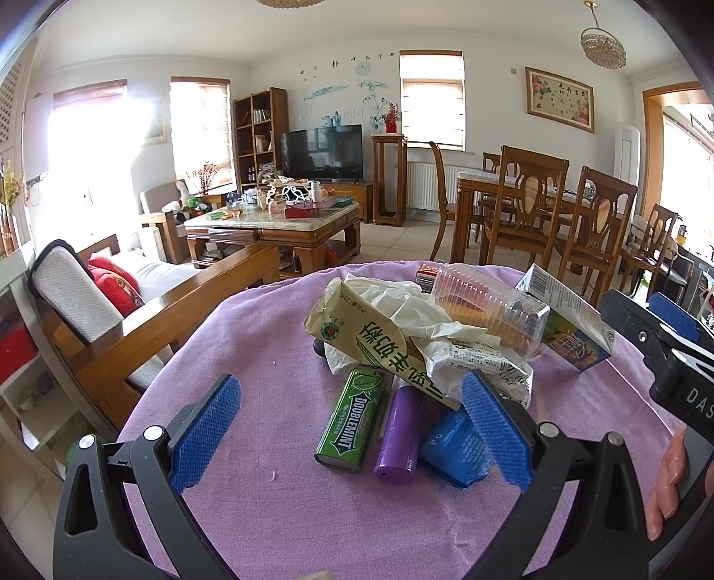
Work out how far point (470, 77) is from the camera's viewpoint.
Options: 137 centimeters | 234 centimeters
234 centimeters
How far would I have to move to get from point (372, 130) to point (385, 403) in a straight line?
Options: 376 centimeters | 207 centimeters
376 centimeters
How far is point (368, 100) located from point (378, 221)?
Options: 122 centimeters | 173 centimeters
173 centimeters
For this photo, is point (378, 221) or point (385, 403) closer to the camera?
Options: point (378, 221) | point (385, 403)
point (385, 403)
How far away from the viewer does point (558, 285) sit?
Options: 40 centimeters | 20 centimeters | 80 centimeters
20 centimeters
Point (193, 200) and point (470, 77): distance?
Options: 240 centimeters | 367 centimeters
367 centimeters
